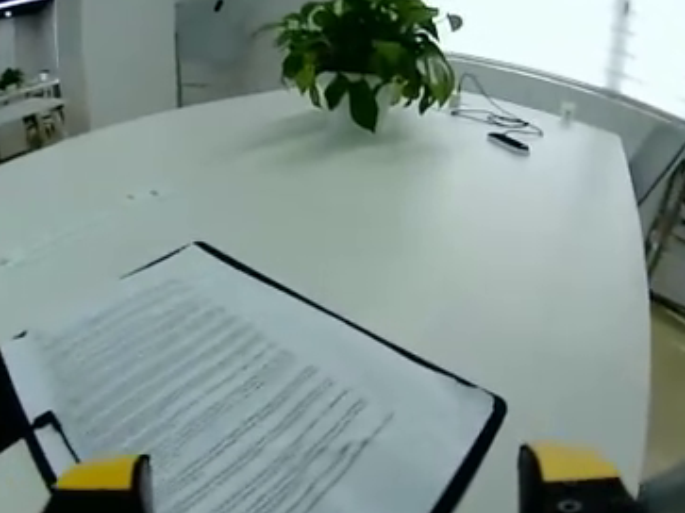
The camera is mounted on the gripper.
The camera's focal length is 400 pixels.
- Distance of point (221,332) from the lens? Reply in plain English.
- The camera sees point (221,332) at a depth of 26.2 centimetres.
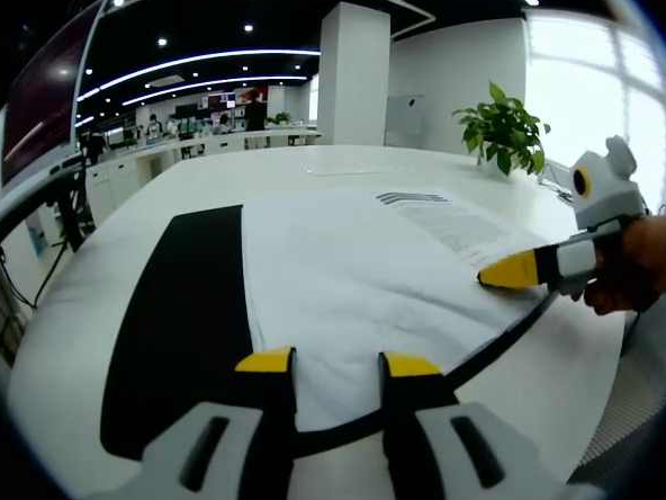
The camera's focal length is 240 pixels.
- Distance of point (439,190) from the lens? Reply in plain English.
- The camera sees point (439,190) at a depth of 40.3 centimetres.
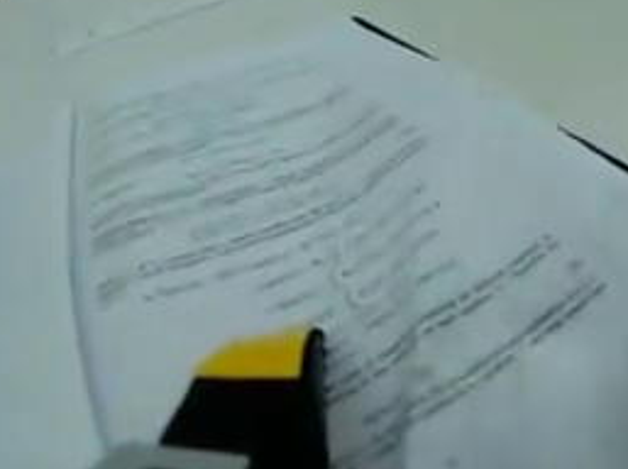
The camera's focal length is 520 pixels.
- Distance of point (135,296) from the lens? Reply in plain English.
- The camera sees point (135,296) at a depth of 16.2 centimetres.
